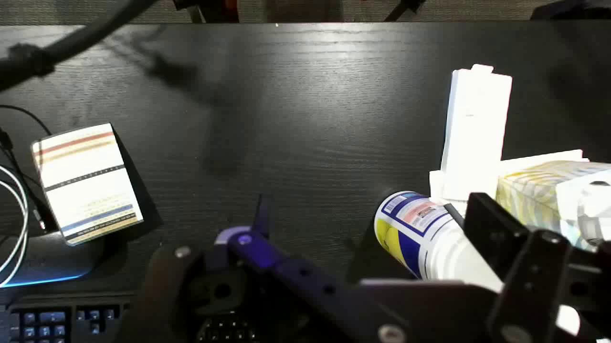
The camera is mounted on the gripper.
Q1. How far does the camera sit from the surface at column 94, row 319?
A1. 506 millimeters

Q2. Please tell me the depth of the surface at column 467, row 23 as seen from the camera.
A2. 557 millimeters

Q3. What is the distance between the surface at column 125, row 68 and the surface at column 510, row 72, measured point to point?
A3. 597 millimeters

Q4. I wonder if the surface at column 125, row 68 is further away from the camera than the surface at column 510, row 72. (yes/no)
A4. no

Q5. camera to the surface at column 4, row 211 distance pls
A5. 494 millimeters

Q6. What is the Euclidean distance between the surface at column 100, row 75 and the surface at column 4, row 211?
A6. 235 millimeters

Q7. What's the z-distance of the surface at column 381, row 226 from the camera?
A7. 538 millimeters

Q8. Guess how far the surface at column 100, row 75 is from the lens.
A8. 496 millimeters

